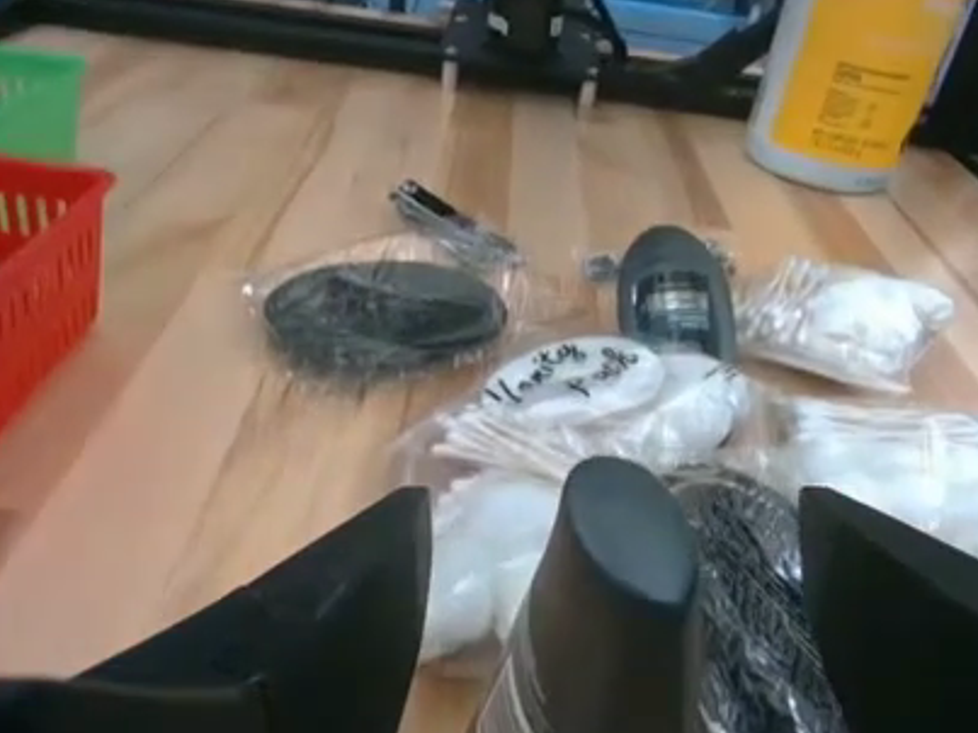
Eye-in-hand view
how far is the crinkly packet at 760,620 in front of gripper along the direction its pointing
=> 6.2 cm
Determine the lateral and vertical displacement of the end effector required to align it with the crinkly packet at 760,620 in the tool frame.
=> 3.9 cm to the right, then 6.3 cm down
